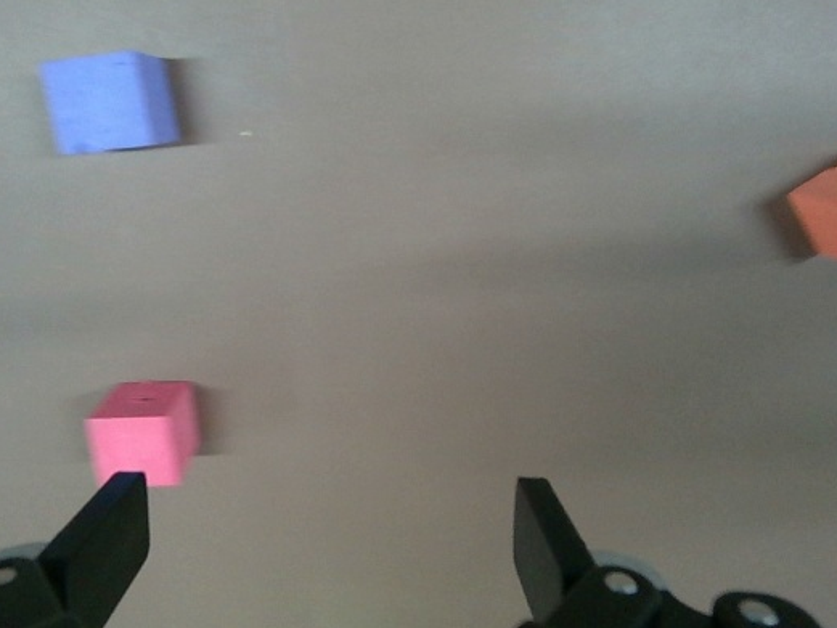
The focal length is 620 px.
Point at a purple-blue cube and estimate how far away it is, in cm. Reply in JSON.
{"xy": [106, 101], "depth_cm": 39.5}
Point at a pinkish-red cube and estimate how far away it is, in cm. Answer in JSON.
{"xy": [143, 431], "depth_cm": 45.9}
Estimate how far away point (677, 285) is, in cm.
48.9
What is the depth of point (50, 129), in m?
0.46
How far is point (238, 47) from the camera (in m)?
0.44
